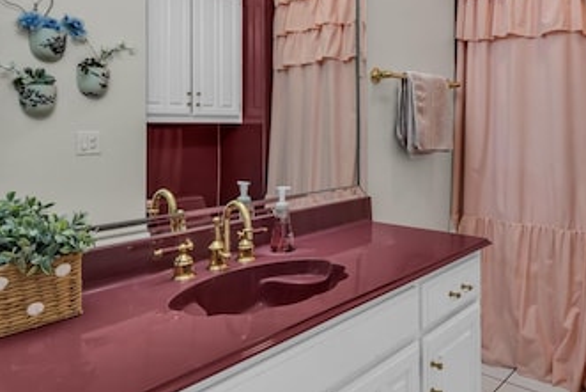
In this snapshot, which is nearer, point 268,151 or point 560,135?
point 268,151

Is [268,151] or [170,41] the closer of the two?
[170,41]

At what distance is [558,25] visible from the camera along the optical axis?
197 centimetres

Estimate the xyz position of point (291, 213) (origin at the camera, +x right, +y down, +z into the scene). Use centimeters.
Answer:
(0, 5, 170)

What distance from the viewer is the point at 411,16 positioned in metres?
2.04

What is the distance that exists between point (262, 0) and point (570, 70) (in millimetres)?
1327

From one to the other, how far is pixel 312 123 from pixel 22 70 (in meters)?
0.86

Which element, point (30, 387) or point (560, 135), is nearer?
point (30, 387)

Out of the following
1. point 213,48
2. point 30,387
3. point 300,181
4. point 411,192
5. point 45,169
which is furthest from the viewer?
point 411,192

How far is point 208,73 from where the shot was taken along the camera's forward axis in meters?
1.45

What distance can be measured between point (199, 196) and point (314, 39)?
656 millimetres

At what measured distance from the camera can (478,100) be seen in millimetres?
2280

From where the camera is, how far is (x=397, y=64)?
2.00 meters

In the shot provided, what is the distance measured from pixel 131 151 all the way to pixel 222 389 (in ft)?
2.06

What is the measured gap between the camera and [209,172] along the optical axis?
1488 millimetres

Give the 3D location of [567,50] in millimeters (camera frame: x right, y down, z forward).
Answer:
(1151, -606, 1987)

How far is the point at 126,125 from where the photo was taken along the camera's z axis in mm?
1296

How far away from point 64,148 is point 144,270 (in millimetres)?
343

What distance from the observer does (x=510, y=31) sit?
6.95 feet

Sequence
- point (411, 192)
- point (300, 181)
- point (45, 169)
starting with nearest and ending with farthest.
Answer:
1. point (45, 169)
2. point (300, 181)
3. point (411, 192)

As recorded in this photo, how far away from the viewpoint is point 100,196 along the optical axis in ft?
4.21

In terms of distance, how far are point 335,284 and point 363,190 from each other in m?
0.65

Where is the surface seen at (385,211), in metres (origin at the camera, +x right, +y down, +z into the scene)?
(0.37, 0.06, 2.03)
